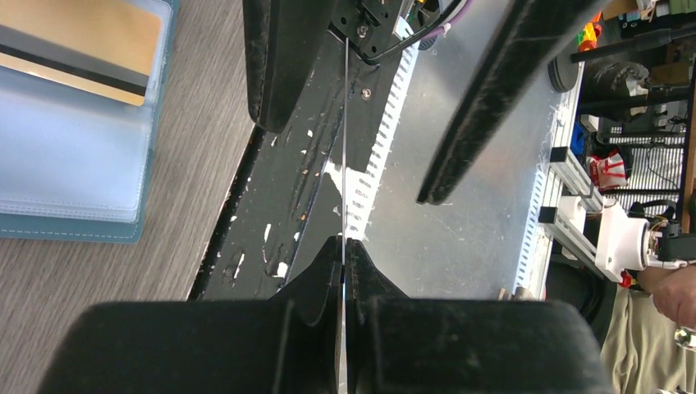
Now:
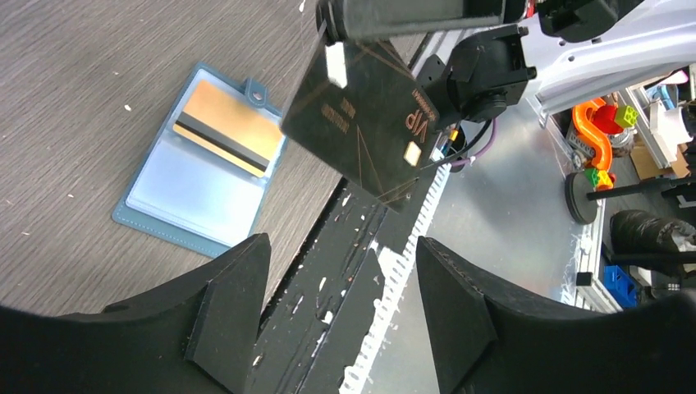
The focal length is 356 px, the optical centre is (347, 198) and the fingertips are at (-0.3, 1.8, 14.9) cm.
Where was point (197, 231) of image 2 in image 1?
[55, 213]
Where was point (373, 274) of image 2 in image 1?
[331, 204]
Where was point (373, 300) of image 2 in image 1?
[336, 233]
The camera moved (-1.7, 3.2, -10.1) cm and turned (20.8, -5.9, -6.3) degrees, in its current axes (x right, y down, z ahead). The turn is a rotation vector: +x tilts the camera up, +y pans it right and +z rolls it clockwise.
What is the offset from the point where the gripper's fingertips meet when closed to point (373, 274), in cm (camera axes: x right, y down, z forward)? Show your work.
In image 1: (331, 204)
Lens distortion: small
Corrected for the turn = (331, 204) rotated by (-20.8, 5.9, 6.3) degrees = (360, 340)
Shift in y = 340 − 274 = 66 px
Pixels from centre = 340 − 198 = 142 px
Depth = (focal length × move down − pixels from centre × move ahead) / shift = (356 × 3.2 − 142 × (-10.1)) / 66 = (1139.2 − (-1434.2)) / 66 = 2573.4 / 66 = 39.0 cm
Right of the camera ≈ 2.7 cm
Down from the camera ≈ 8.4 cm
Offset = (right, down, depth) − fingertips = (2.7, 8.4, 39.0) − (-0.3, 1.8, 14.9) = (3.0, 6.6, 24.1) cm
If I closed now, would that point be between the fingertips? no
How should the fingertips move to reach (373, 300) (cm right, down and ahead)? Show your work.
In image 1: (336, 233)
Lens distortion: small
Corrected for the turn = (336, 233) rotated by (-20.8, 5.9, 6.3) degrees = (362, 375)
Shift in y = 375 − 300 = 75 px
Pixels from centre = 375 − 198 = 177 px
Depth = (focal length × move down − pixels from centre × move ahead) / shift = (356 × 3.2 − 177 × (-10.1)) / 75 = (1139.2 − (-1787.7)) / 75 = 2926.9 / 75 = 39.0 cm
Right of the camera = (x − centre x) × depth / focal length = (373 − 347) × 39.0 / 356 = 2.8 cm
Down from the camera = (y − centre y) × depth / focal length = (300 − 198) × 39.0 / 356 = 11.2 cm
Offset = (right, down, depth) − fingertips = (2.8, 11.2, 39.0) − (-0.3, 1.8, 14.9) = (3.1, 9.4, 24.1) cm
If I closed now, would that point be between the fingertips? no
